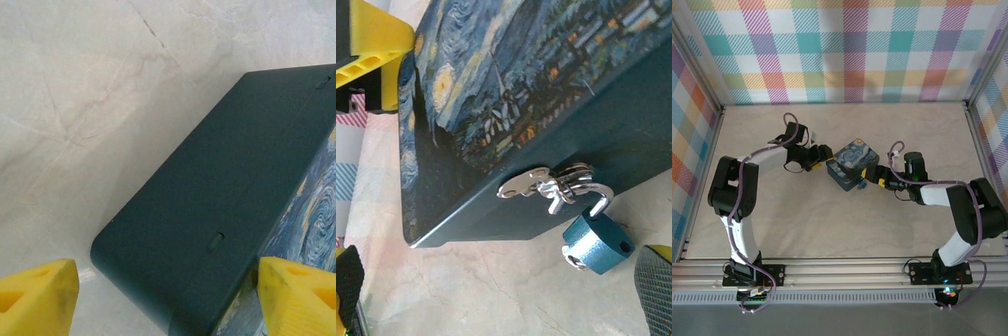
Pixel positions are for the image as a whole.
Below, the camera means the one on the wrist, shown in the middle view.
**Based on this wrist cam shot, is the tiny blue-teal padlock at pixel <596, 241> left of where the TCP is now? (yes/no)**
No.

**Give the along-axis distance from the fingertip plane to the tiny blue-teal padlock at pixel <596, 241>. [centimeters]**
About 3.1 cm.

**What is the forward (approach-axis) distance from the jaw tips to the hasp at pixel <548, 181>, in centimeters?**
About 2.1 cm.

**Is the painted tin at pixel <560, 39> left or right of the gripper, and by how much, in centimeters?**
Right: 1.7 cm.

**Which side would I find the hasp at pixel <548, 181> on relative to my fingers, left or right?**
Right.

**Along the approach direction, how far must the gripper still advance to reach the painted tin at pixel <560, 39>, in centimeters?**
About 2.1 cm.

